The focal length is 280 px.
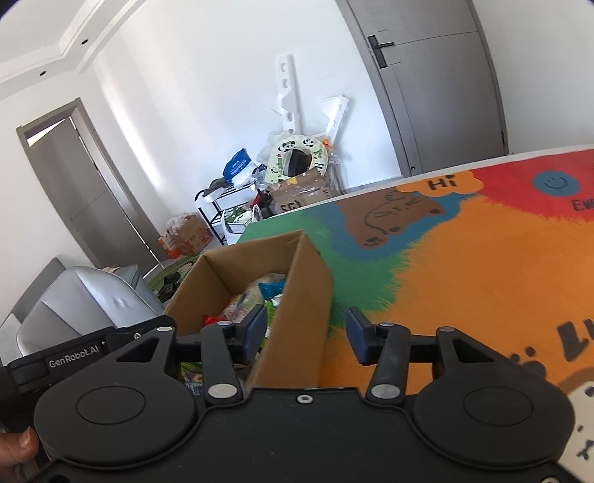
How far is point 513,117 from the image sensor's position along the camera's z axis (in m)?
1.23

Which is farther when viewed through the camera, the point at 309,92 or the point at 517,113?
the point at 309,92

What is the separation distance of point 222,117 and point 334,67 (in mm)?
897

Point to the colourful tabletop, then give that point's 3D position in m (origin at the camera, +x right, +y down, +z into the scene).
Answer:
(464, 268), at (0.185, 0.027, 0.285)

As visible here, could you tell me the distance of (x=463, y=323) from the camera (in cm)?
23.3

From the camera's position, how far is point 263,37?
4.724 feet

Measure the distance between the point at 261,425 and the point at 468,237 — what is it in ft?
1.16

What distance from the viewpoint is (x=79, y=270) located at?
2.190 feet

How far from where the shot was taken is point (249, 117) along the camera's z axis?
1.83 metres

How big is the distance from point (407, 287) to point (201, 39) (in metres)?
2.12

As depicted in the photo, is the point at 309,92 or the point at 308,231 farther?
the point at 309,92

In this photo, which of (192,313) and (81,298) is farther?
(81,298)

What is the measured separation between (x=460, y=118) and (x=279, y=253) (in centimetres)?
180.5

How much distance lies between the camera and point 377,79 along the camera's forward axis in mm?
1492

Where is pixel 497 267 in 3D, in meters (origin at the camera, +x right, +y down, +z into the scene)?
(0.220, 0.025, 0.262)

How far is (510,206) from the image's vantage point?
0.32 meters

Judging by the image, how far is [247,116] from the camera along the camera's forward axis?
1823 millimetres

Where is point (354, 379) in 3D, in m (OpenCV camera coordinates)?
(0.046, 0.128, 0.240)
